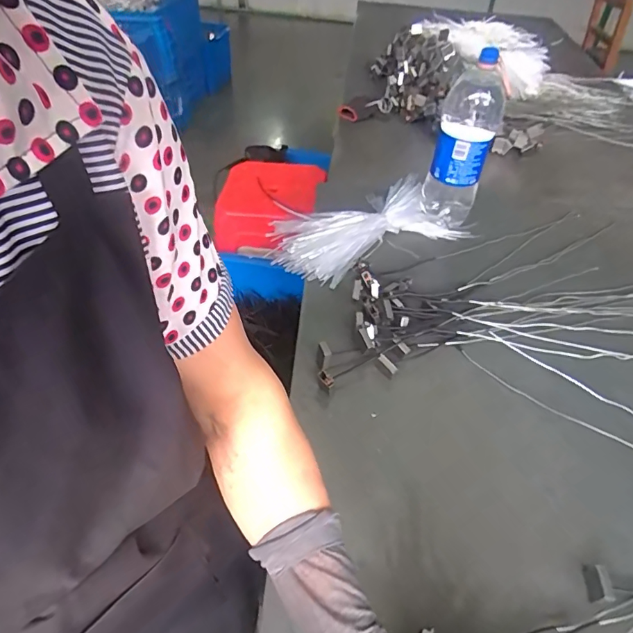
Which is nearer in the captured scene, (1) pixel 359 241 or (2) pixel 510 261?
(1) pixel 359 241

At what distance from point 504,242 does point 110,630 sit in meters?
0.956

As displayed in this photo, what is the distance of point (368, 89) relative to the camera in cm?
176.4

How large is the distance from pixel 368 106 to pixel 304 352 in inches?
40.57

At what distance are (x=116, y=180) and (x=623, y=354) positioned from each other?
77.4cm

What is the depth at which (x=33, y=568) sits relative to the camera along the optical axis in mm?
256

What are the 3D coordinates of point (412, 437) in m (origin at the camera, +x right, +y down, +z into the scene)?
(0.126, 0.159, 0.613)

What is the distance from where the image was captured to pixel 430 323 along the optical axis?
77.8 cm

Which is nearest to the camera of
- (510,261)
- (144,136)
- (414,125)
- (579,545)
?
(144,136)

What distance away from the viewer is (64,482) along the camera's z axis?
22.7 cm

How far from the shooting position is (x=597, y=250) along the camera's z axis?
0.950 meters

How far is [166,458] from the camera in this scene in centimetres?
28.2

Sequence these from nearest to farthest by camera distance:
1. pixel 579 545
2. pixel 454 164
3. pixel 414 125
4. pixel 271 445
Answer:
pixel 271 445
pixel 579 545
pixel 454 164
pixel 414 125

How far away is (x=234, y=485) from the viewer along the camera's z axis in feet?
1.240

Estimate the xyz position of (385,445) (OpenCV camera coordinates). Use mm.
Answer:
(91, 169, 612)

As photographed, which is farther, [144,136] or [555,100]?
[555,100]

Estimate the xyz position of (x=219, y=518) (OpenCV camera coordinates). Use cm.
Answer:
(-8.9, 18.7, 43.1)

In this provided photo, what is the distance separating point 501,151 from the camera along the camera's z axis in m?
1.287

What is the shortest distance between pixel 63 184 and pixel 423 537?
516 mm

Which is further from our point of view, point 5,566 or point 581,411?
point 581,411

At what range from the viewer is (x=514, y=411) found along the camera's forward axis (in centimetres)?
64.4

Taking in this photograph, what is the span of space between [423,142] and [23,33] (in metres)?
1.337

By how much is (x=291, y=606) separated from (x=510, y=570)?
0.275 metres
